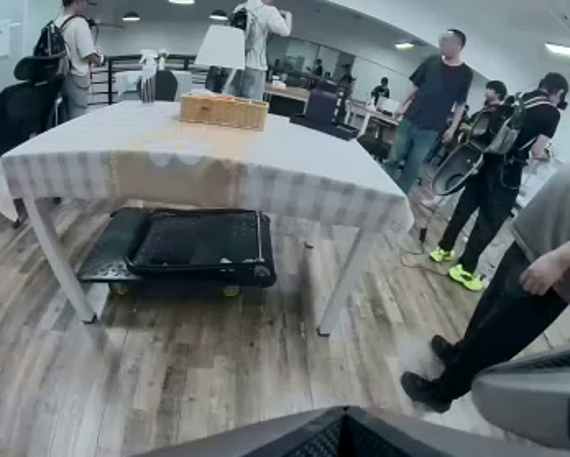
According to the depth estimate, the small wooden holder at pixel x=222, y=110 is 0.825 metres from the camera.
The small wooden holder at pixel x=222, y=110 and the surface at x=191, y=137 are 0.191 metres apart.
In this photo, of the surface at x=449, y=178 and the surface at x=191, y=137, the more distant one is the surface at x=449, y=178.
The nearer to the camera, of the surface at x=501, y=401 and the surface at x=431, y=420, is the surface at x=501, y=401.
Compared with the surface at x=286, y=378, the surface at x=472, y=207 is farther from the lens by 0.548 metres.
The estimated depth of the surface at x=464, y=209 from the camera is 1.411 metres.
